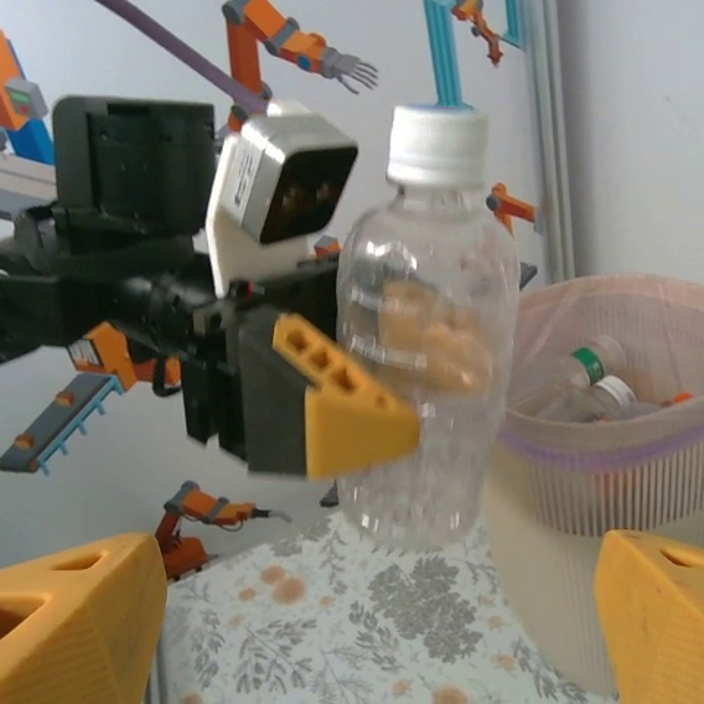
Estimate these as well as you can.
- How far to the left or right of where the gripper is pointing is the bin at pixel 684,473 (centimeters)?
- Right by 20.9 cm
- In this image, how far are the gripper's fingertips from the bottle at pixel 429,263 (centimeters)?
- 11.4 cm
- Where does the cap at pixel 436,143 sit laterally compared with the fingertips (centimeters)?
- Right by 1.8 cm
- In the direction the gripper is pointing, how far off is the cap at pixel 436,143 (centimeters)?
- 12.3 cm
- Project the fingertip-to-bin at pixel 684,473 vector onto the approach axis: how long is it (centimeters)?
- 24.6 cm
